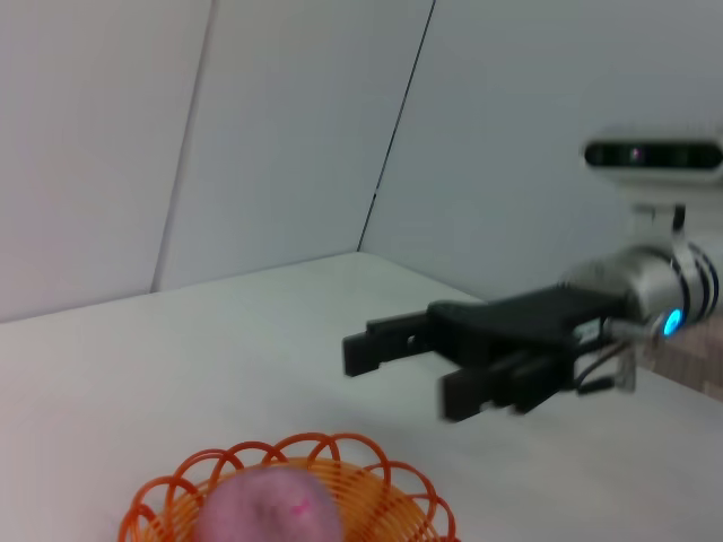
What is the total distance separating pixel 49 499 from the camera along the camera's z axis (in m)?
0.336

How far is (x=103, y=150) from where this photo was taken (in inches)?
19.01

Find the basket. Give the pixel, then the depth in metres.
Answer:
(390,492), 0.379 metres

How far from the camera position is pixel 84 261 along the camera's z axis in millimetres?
510

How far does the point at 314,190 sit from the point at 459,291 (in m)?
0.232

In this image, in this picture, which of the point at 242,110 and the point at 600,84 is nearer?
the point at 242,110

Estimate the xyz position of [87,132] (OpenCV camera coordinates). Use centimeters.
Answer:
(-17.9, -9.5, 46.6)

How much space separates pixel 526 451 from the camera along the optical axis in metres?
0.511

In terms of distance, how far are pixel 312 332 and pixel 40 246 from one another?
9.11 inches

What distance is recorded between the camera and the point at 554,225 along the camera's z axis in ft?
2.582

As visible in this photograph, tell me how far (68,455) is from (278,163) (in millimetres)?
368

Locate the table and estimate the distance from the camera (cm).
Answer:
[350,285], 75.9 cm

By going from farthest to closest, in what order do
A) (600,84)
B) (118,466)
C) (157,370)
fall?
(600,84)
(157,370)
(118,466)

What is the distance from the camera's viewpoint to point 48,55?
422 millimetres

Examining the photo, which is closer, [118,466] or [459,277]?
[118,466]

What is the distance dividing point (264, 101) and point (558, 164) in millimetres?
351

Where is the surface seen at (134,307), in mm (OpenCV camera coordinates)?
(-175, 27, 553)

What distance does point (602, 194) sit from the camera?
29.79 inches

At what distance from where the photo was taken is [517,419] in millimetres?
556
